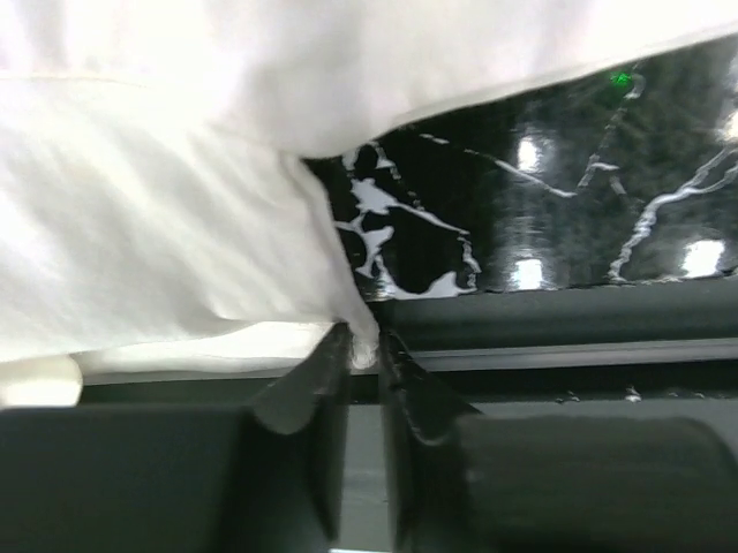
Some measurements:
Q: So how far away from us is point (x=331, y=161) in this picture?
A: I'd say 9.3 centimetres.
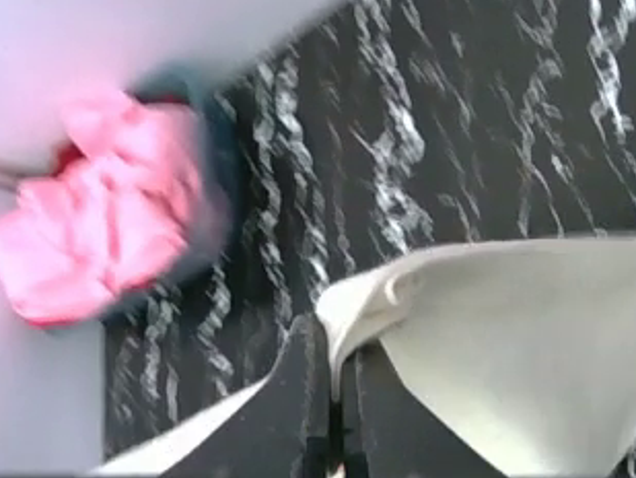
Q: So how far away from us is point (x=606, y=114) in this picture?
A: I'd say 59.0 centimetres.
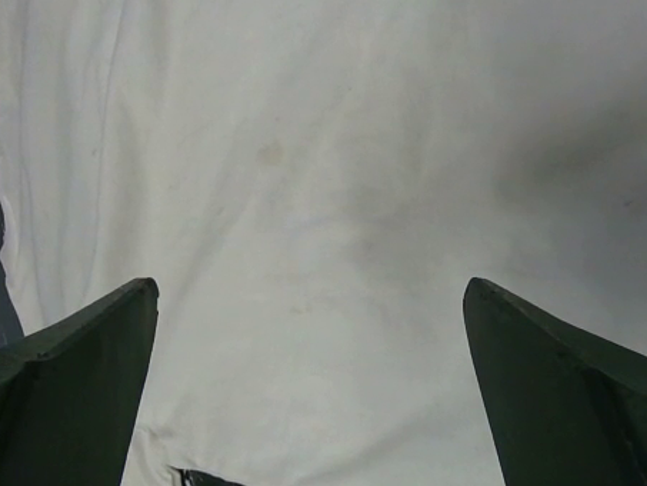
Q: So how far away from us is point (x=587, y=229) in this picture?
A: I'd say 15.6 centimetres.
